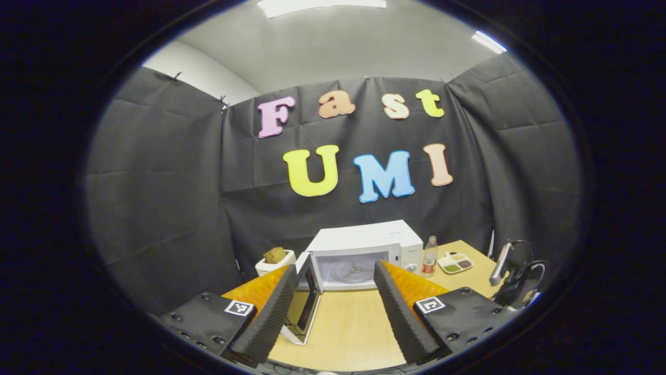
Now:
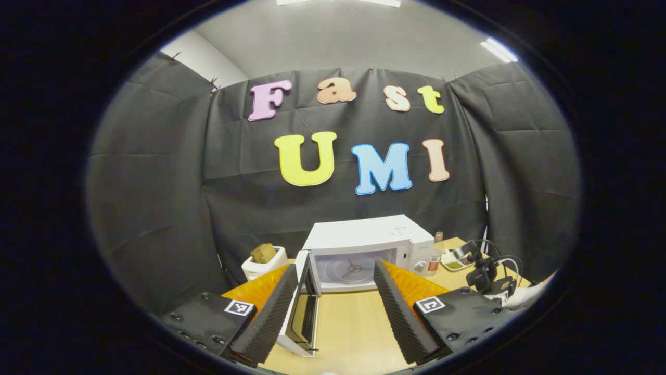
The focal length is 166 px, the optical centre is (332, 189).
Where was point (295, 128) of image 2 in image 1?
[301, 142]
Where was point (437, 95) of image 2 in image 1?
[436, 98]
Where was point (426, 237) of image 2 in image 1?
[416, 241]
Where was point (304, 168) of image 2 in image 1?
[310, 180]
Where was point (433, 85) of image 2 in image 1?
[431, 88]
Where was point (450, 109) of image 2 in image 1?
[450, 111]
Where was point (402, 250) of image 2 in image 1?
[393, 253]
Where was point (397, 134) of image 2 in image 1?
[397, 141]
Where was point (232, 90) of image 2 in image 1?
[241, 108]
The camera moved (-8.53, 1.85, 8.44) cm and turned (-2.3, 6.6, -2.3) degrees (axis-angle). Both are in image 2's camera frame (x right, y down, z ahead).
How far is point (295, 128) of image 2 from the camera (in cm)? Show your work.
Match in image 1: (301, 142)
Lens distortion: too large to triangulate
Estimated depth ≈ 92.4 cm
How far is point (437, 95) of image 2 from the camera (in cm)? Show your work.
Match in image 1: (436, 98)
Lens distortion: too large to triangulate
Estimated depth ≈ 98.1 cm
